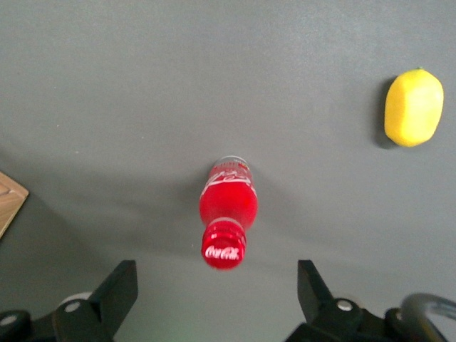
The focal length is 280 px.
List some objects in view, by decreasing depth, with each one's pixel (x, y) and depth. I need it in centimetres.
- wooden block: [13, 196]; 33.1 cm
- yellow lemon: [414, 105]; 28.0 cm
- red coca-cola bottle: [229, 203]; 20.7 cm

